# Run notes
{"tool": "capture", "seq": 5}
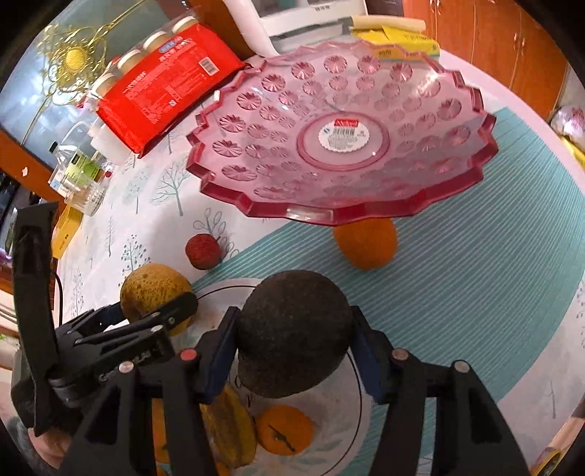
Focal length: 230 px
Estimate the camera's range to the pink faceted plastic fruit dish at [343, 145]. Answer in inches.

Around 7.9 in.

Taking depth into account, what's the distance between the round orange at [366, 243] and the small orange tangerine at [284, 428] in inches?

roughly 5.0 in

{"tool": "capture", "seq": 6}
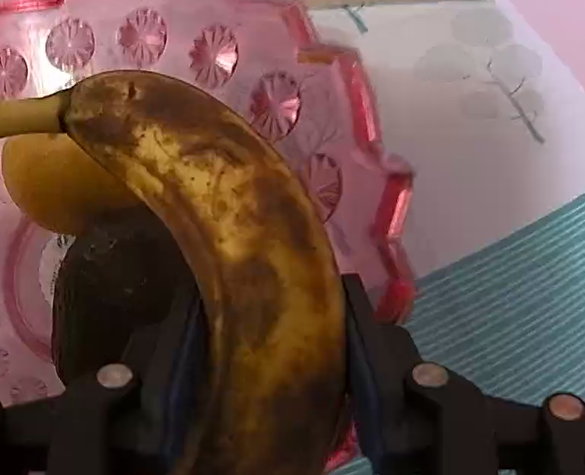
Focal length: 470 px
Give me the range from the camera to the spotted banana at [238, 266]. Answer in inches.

That's 4.0 in.

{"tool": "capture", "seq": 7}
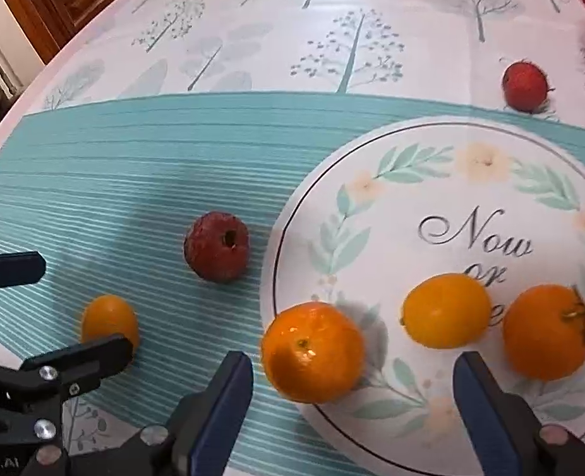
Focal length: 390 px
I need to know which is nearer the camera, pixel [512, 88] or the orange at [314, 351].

The orange at [314, 351], it seems.

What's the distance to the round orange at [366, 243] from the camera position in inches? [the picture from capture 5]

About 5.1 in.

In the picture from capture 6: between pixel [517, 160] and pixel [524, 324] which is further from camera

Farther: pixel [517, 160]

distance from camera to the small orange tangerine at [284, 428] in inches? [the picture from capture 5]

Somewhere near 4.2 in.

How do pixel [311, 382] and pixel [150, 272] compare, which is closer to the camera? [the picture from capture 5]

I'd say pixel [311, 382].

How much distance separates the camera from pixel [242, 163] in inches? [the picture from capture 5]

The depth is 7.2 in.

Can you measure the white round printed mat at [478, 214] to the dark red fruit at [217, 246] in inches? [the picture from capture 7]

Somewhere around 5.1 in.

